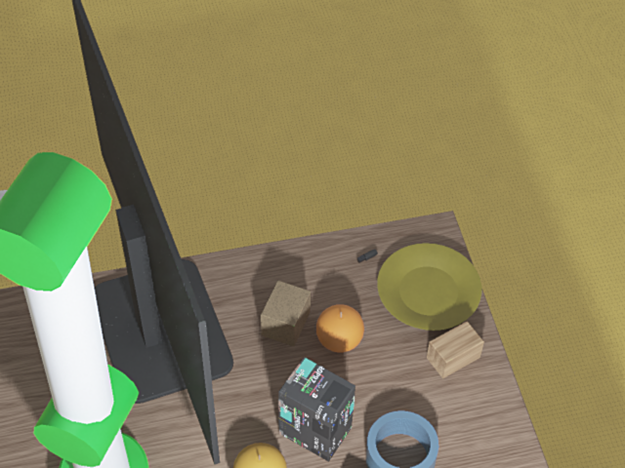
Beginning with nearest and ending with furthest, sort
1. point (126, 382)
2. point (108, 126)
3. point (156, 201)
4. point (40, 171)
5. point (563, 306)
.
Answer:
1. point (40, 171)
2. point (156, 201)
3. point (126, 382)
4. point (108, 126)
5. point (563, 306)

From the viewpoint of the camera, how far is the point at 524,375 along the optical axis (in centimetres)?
258.6

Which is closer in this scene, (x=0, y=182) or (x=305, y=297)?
(x=305, y=297)

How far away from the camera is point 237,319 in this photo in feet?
5.968

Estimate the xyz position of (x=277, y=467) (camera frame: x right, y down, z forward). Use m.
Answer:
(-0.047, 0.314, 1.611)

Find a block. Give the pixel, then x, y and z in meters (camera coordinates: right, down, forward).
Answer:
[454,349], at (0.206, 0.168, 1.738)

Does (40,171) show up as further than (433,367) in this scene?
No

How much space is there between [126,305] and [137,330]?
48mm

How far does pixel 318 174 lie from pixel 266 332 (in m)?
1.159

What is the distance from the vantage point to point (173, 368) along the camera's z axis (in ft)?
5.759

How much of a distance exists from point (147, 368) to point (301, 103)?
1408mm

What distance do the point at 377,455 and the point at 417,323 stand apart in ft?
0.810

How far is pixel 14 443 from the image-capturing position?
169.1 cm

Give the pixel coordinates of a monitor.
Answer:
(150, 272)

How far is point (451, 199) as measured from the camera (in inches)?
112.95

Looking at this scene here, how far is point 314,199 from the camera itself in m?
2.862

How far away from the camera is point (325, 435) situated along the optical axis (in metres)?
1.623

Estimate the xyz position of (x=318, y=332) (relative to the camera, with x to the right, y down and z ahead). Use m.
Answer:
(0.009, 0.145, 1.759)

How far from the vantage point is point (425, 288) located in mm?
1854
